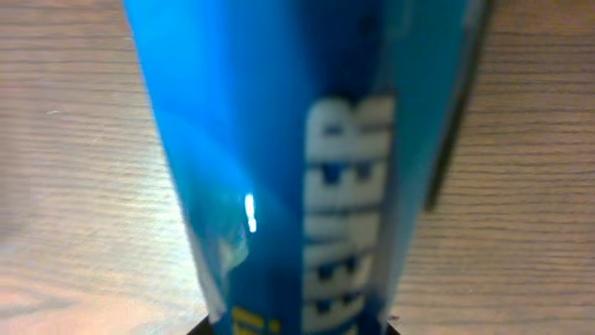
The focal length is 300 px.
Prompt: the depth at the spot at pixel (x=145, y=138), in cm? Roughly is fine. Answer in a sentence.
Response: The camera depth at the spot at pixel (x=145, y=138) is 14 centimeters.

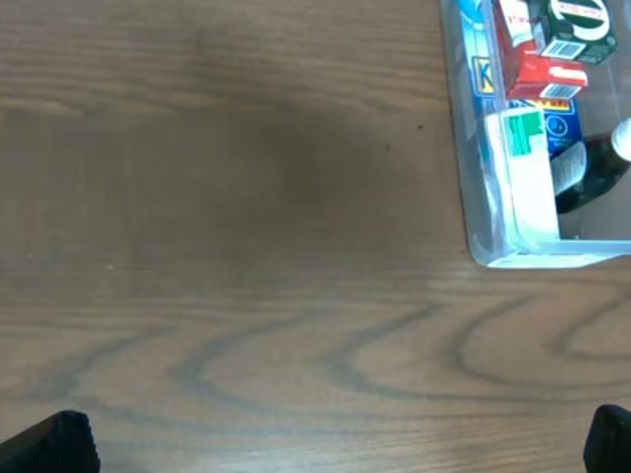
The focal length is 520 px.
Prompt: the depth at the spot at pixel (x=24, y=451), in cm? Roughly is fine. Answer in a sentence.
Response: The camera depth at the spot at pixel (x=24, y=451) is 8 centimeters.

